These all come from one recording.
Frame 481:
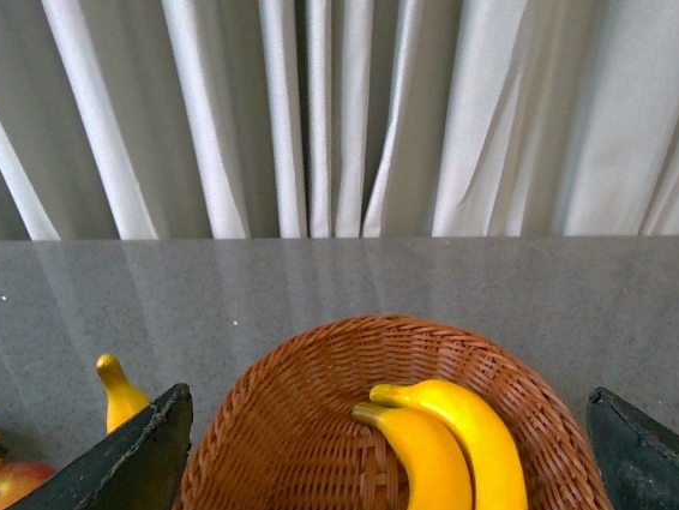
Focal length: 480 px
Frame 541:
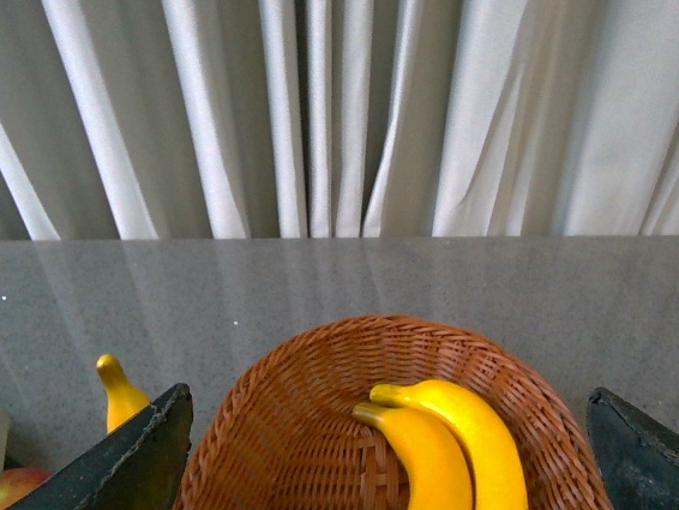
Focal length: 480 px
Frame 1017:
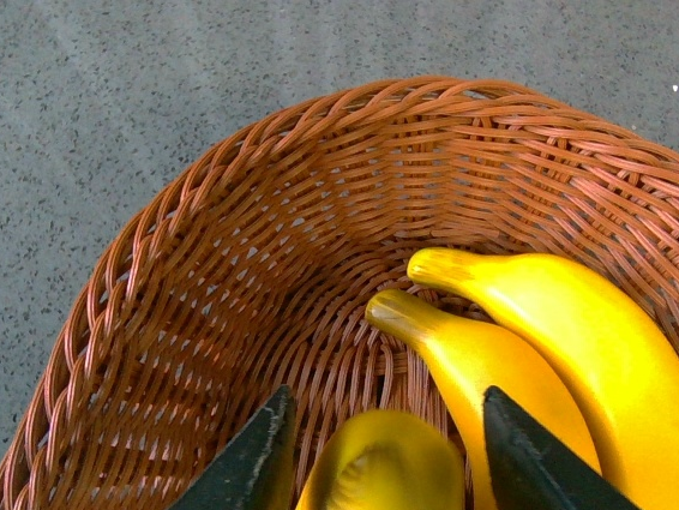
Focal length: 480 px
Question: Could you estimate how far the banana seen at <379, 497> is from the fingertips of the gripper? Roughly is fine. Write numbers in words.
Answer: two centimetres

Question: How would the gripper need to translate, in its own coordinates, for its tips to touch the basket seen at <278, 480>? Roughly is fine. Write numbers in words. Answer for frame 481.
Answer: six centimetres left, twenty-one centimetres down, fifteen centimetres forward

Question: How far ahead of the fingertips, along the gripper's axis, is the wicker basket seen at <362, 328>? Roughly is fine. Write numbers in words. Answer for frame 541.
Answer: twenty-five centimetres

